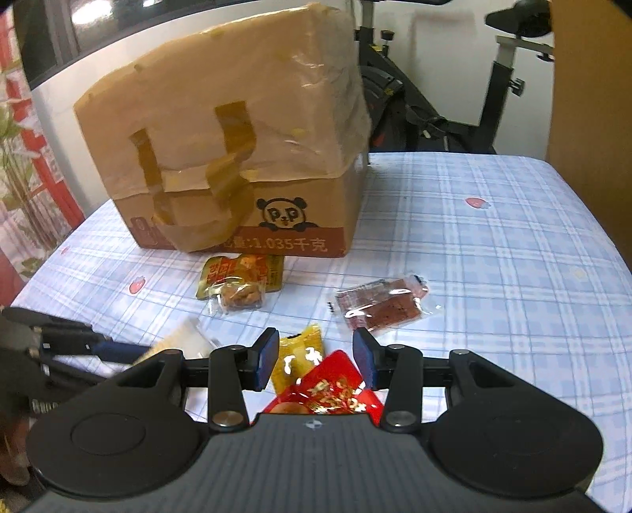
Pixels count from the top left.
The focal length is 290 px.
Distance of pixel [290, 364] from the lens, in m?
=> 0.180 m
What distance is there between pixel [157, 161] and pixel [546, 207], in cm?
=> 42.7 cm
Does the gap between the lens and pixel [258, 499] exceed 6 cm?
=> Nope
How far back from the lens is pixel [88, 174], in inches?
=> 35.9 in
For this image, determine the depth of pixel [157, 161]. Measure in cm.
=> 24.2 cm
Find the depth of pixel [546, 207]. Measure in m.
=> 0.265 m
